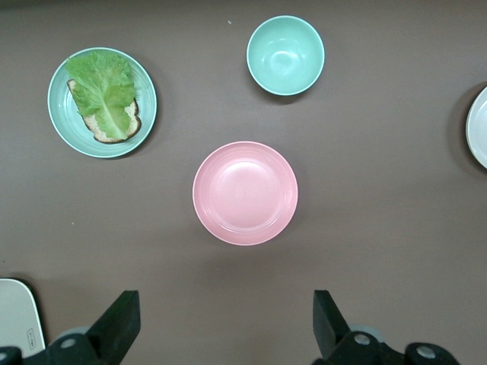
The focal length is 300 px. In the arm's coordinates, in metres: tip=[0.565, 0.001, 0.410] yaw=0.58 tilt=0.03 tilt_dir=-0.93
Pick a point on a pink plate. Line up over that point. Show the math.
Pink plate: pixel (245, 193)
Where the gripper would land: (240, 193)
Offset right in the image ~ 0.009 m
Offset up in the image ~ 0.000 m
Image right, in the arm's axes = (cos(yaw), sin(yaw)) = (cos(0.58), sin(0.58)) = (0.836, 0.548)
Image up, in the arm's axes = (-sin(yaw), cos(yaw)) = (-0.548, 0.836)
Move = offset right * image right + offset up * image up = 0.009 * (0.836, 0.548) + 0.000 * (-0.548, 0.836) = (0.008, 0.005) m
New position = tip + move = (0.565, 0.001) + (0.008, 0.005) = (0.573, 0.006) m
Distance to move = sqrt(0.008**2 + 0.005**2) = 0.009 m
Lined up before moving (within 0.02 m)? 0.009 < 0.02, so yes
